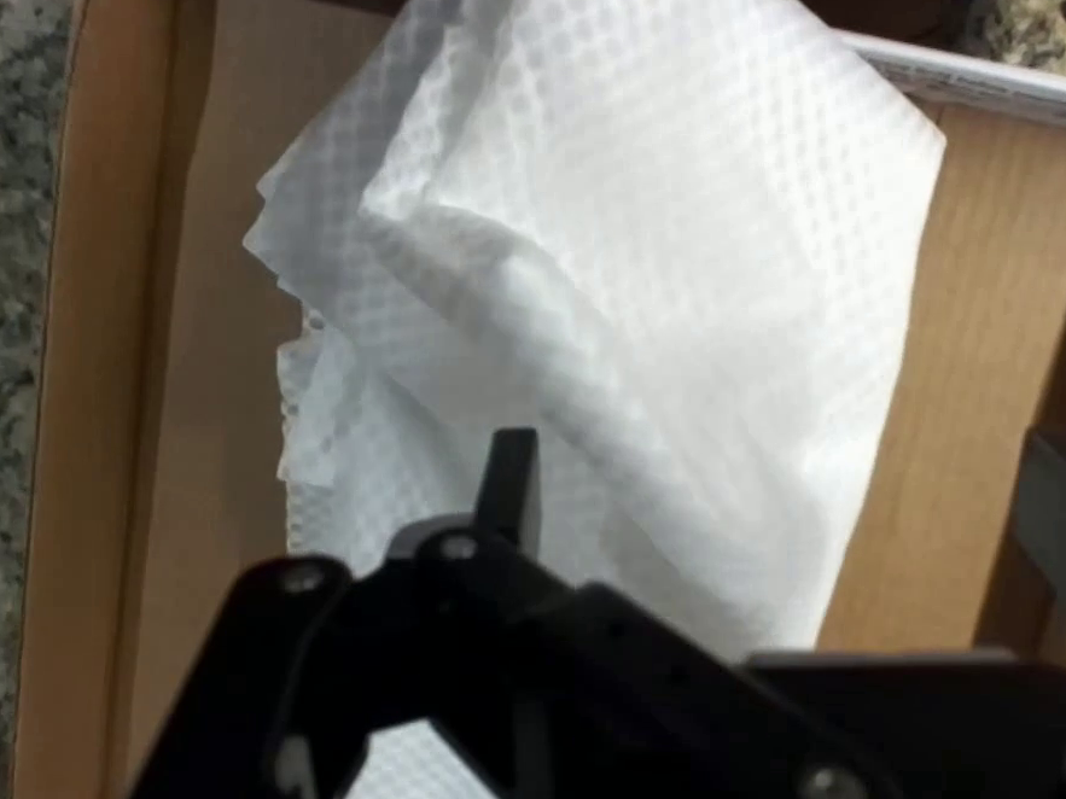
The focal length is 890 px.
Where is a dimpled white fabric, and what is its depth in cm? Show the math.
Location: (674, 219)
Edges: (263, 192), (902, 340)
Span in pixels = √((902 − 263)² + (340 − 192)²) = 656 px
True span ≈ 16.8 cm
Depth = focal length × true span ÷ span in pixels = 890 × 16.8 ÷ 656 = 22.8 cm
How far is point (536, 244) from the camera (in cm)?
19.7
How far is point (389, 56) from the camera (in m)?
0.210
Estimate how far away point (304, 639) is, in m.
0.096
